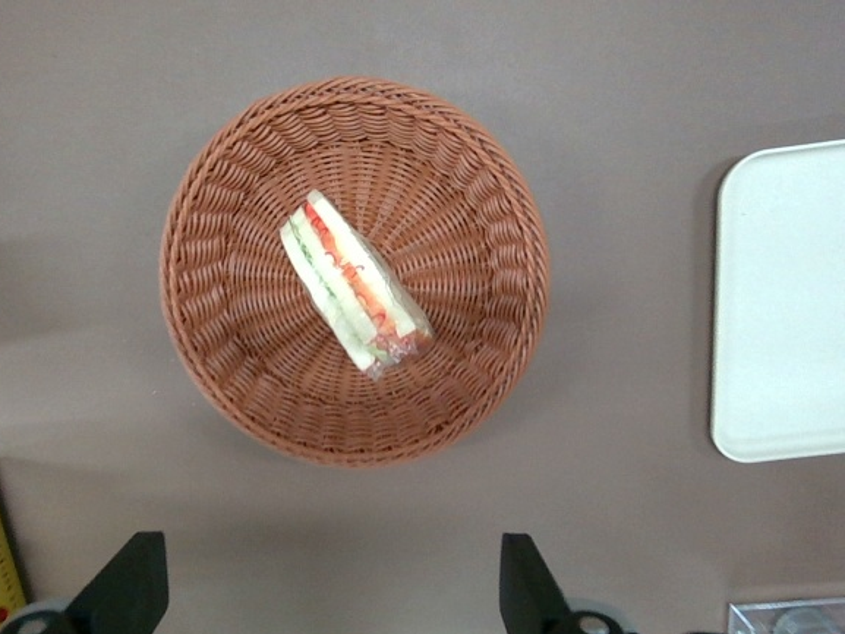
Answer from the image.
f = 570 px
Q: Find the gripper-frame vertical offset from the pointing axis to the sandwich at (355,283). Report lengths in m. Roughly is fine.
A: Up by 0.07 m.
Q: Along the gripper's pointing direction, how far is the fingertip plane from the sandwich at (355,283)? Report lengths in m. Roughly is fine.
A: 0.23 m.
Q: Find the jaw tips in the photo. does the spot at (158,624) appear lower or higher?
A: Lower.
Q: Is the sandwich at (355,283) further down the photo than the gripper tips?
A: No.
